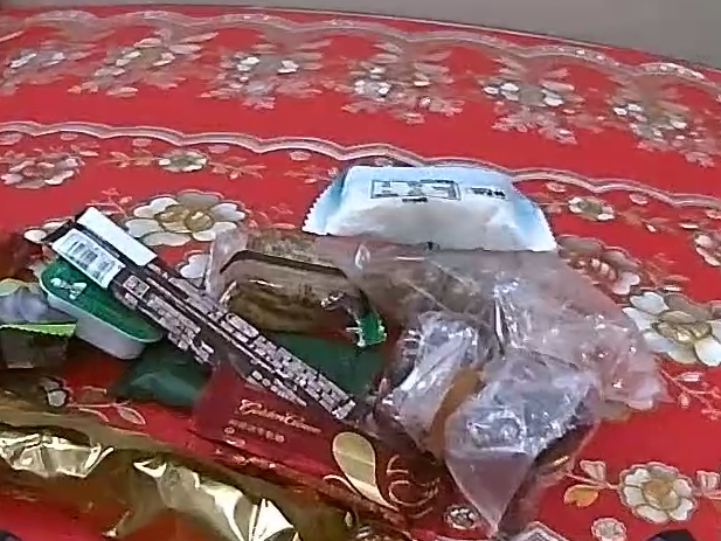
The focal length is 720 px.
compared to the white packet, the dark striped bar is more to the left in this shot.
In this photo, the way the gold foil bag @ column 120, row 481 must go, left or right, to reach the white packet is right.
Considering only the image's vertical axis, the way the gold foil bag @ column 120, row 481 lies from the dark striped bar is down.
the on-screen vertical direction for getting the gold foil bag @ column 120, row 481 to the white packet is up
